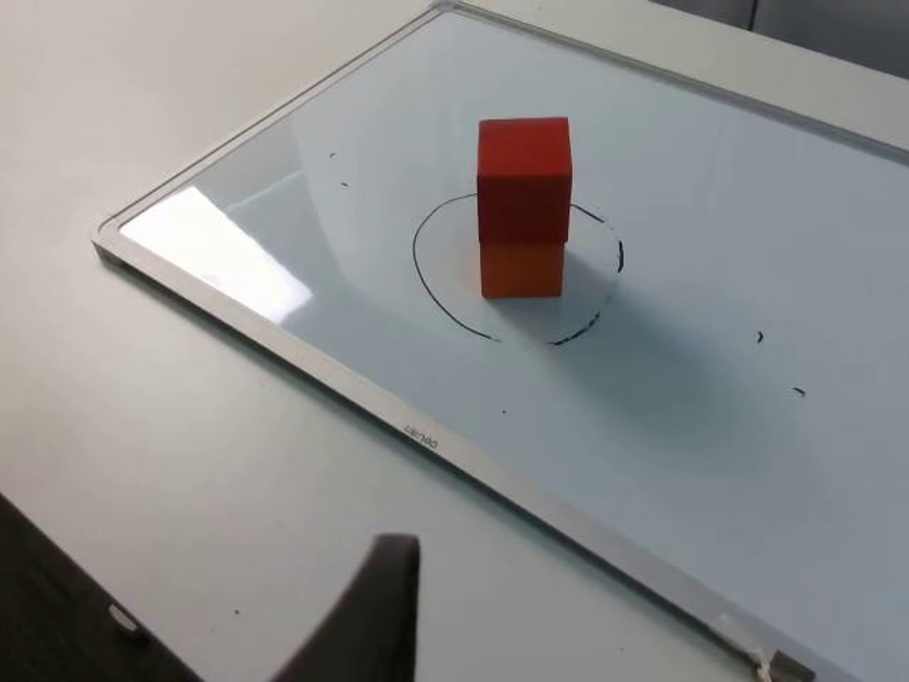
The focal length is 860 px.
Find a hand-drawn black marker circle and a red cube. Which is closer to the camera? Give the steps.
Hand-drawn black marker circle: pixel (619, 273), depth ≈ 53.5 cm
Red cube: pixel (526, 152), depth ≈ 46.0 cm
Compare the depths: 46.0 < 53.5
Answer: red cube
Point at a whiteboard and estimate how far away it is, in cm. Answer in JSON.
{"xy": [692, 412], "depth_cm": 46.5}
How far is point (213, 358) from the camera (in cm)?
52.0
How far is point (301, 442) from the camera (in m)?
0.476
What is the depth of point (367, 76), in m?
0.707
